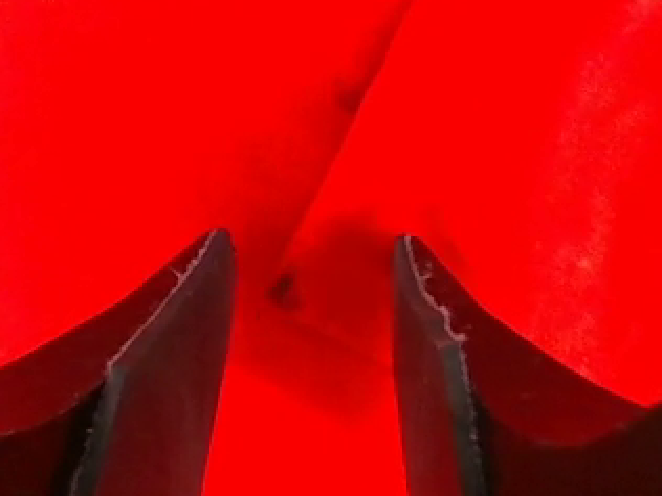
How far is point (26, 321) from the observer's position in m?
0.167

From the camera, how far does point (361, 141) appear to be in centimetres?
14.6

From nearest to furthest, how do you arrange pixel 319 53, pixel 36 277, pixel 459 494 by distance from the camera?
pixel 459 494 < pixel 319 53 < pixel 36 277

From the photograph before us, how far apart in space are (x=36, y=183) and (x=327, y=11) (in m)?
0.064

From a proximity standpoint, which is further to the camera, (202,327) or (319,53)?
(319,53)

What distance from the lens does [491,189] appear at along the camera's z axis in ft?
0.488

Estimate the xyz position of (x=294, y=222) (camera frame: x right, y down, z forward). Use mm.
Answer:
(-7, -5, 154)

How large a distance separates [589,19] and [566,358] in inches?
2.59

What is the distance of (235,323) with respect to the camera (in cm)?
16.4

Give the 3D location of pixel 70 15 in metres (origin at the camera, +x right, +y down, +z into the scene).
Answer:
(-0.046, -0.041, 0.141)

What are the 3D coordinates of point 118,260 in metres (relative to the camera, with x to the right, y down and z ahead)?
(-0.041, 0.002, 0.160)

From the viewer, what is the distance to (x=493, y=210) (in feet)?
0.493

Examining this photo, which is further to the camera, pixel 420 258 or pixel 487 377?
pixel 420 258

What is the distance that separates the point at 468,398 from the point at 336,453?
0.098 metres

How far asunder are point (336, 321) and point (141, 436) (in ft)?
0.267

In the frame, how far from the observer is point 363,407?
0.169m

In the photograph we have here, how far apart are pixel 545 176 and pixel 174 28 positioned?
7.1 cm

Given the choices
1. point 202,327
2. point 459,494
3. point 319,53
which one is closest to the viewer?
point 459,494

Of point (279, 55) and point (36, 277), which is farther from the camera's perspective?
point (36, 277)

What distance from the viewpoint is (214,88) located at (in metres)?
0.145

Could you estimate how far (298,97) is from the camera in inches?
5.70

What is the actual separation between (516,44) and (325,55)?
0.108 ft

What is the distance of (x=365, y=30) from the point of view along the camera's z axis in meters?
0.139
